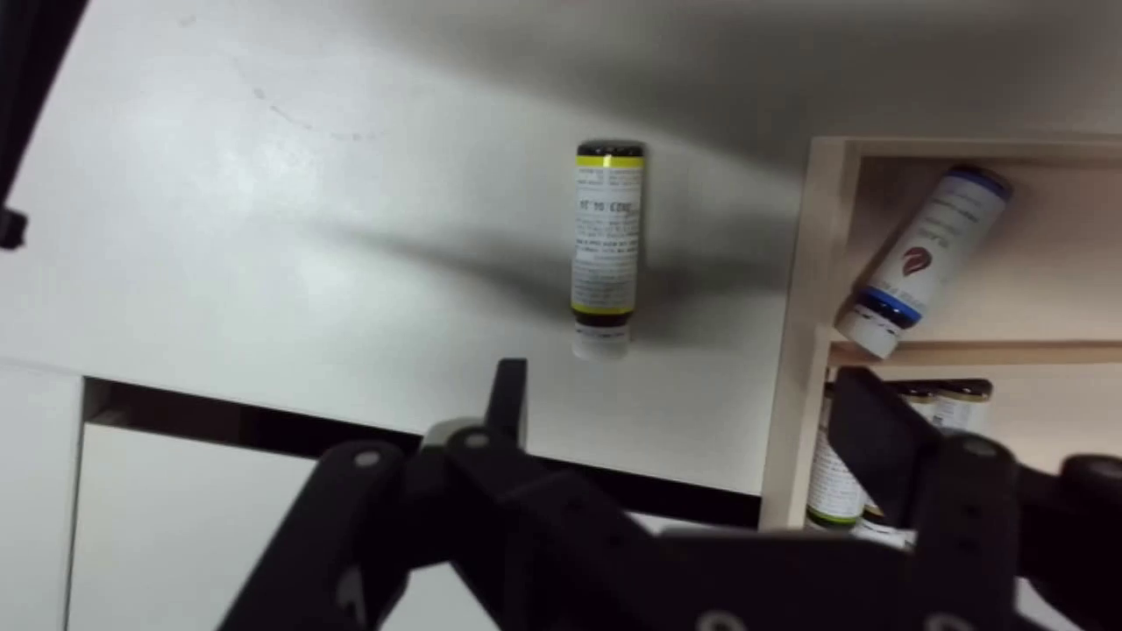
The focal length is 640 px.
Operator: Does the width of the blue-banded bottle at (x=933, y=250) exceed 0.05 metres?
Robot: No
Operator: How long is the blue-banded bottle at (x=933, y=250), as best you can tell? I need it in m. No need to be exact.
Robot: 0.08
Operator: camera to the blue-banded bottle at (x=933, y=250) distance pls
I need it in m. No need to be exact.
Robot: 0.24
